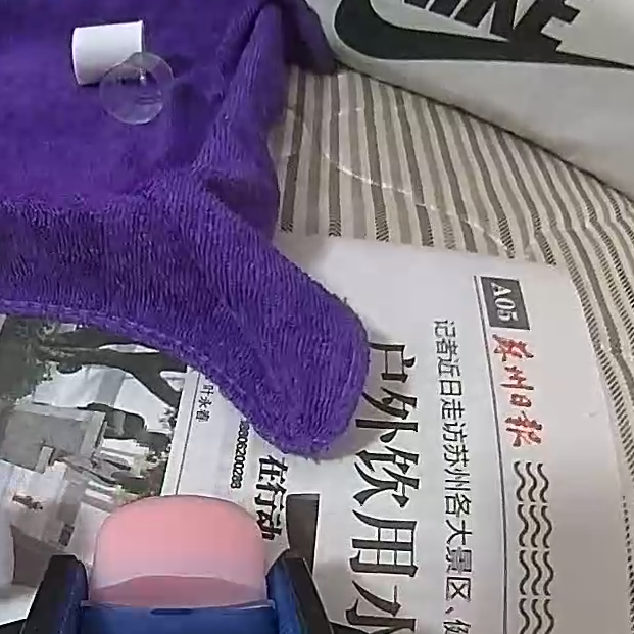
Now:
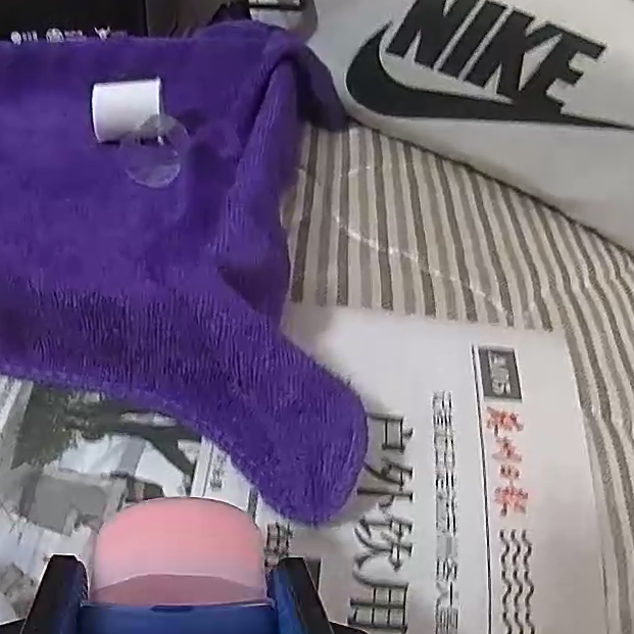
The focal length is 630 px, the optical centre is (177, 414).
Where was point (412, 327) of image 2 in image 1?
[410, 255]
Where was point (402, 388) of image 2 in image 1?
[402, 316]
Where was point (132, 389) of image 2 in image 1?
[111, 317]
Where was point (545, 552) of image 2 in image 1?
[562, 487]
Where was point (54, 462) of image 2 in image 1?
[27, 397]
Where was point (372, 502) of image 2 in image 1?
[372, 435]
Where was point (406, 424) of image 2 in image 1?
[408, 352]
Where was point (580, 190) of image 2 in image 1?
[577, 132]
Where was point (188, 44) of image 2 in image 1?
out of view
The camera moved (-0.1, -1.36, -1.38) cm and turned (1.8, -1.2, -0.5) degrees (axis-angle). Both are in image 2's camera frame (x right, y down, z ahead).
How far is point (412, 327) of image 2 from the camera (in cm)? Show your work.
Match in image 1: (410, 255)
Lens distortion: too large to triangulate
Depth: about 19.4 cm
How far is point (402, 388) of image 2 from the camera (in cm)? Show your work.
Match in image 1: (402, 316)
Lens distortion: too large to triangulate
Depth: about 17.9 cm
